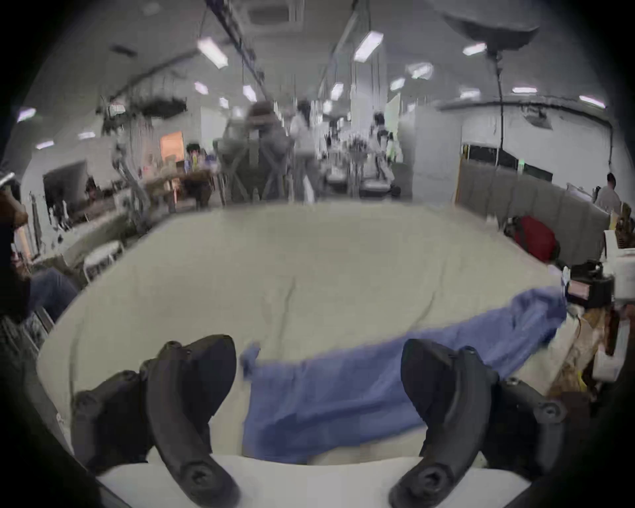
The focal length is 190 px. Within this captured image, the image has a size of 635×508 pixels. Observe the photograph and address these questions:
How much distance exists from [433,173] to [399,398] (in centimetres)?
359.0

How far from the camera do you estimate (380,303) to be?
344 mm

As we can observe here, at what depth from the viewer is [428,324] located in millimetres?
285

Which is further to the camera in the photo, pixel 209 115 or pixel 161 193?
pixel 209 115

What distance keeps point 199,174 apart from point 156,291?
1.804 meters

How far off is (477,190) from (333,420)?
4.569 ft

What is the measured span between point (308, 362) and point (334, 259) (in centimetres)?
29.6

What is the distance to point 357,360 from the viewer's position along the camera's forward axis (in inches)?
9.07

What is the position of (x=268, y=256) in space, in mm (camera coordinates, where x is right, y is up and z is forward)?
(-138, -5, 509)

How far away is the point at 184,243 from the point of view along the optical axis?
61.1 centimetres

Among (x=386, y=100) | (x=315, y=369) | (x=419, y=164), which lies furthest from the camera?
(x=386, y=100)

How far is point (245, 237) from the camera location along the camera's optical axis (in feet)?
2.071

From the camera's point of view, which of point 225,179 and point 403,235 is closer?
point 403,235

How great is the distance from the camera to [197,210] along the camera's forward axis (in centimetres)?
137.4

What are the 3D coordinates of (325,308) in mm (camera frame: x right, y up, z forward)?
(14, -99, 338)

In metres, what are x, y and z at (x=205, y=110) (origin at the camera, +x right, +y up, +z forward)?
(-3.838, 4.918, 4.432)

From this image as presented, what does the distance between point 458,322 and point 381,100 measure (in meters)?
6.462

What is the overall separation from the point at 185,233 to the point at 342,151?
11.129 feet

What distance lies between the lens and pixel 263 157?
1.031m

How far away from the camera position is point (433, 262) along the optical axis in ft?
1.529

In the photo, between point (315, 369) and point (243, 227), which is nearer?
point (315, 369)

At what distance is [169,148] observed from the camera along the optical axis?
4643 mm

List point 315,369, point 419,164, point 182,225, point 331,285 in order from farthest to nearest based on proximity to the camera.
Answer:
point 419,164, point 182,225, point 331,285, point 315,369
